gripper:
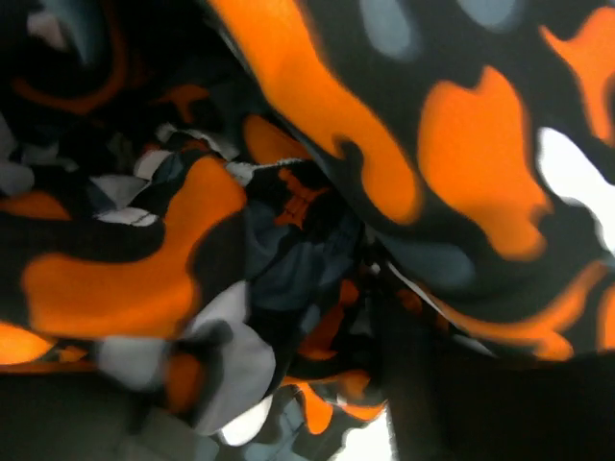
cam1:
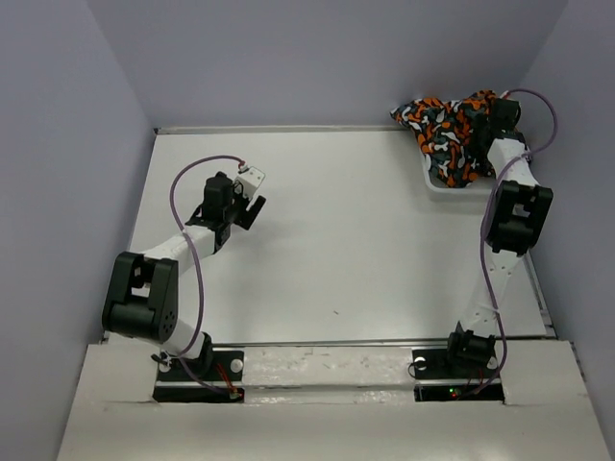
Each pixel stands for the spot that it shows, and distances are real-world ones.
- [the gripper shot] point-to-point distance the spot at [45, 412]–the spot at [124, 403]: 1.3cm.
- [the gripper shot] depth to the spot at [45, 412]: 4.5cm.
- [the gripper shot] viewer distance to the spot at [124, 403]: 5.7cm.
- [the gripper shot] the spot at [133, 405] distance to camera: 6.0cm.
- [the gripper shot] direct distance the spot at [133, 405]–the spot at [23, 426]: 1.9cm.
